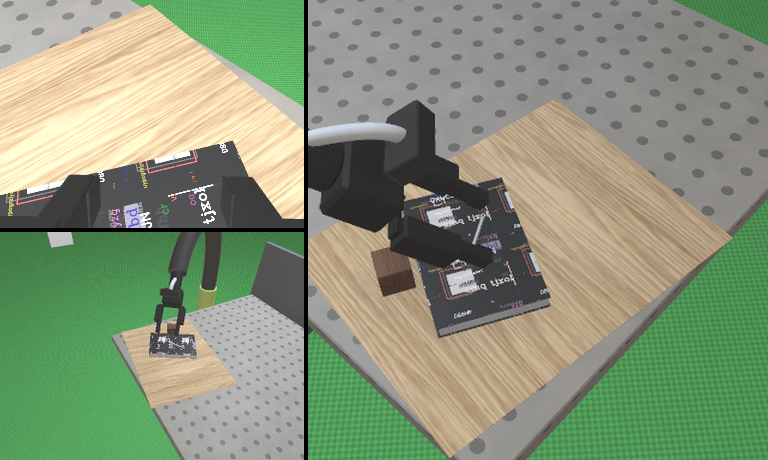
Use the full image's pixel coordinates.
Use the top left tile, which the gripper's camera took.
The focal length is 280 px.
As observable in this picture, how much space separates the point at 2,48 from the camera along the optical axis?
327mm

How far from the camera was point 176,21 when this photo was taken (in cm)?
162.3

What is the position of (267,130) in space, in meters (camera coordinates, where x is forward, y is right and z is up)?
(0.228, 0.097, -0.014)

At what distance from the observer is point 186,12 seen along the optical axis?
5.473ft

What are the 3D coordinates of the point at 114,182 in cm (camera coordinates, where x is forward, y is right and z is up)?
(19.4, -2.6, -4.8)

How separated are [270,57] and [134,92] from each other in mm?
1297

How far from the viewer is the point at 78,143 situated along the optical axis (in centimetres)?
23.9

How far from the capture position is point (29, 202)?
0.192 meters

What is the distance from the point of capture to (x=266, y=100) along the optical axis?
0.811 feet

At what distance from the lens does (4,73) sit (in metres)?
0.300

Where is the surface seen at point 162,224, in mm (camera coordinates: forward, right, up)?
(173, 7, -70)

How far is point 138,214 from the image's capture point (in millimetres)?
179

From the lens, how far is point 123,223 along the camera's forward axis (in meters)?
0.176
